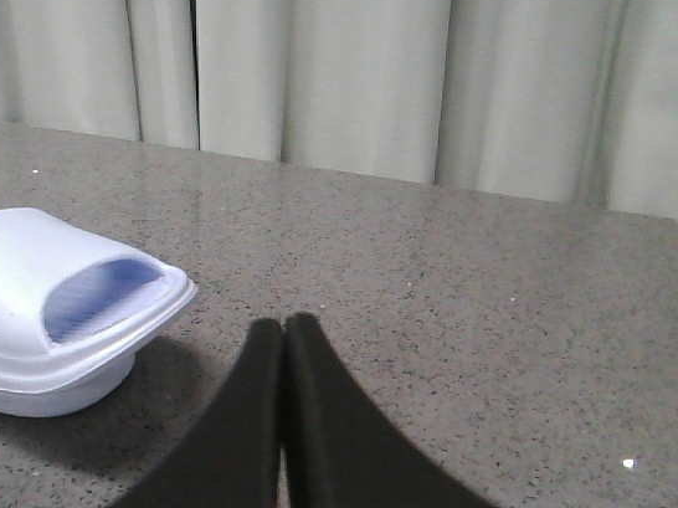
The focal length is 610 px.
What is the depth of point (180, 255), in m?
0.481
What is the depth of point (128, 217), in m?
0.535
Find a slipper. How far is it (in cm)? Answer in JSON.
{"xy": [20, 312], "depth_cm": 25.4}
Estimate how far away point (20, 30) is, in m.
0.729
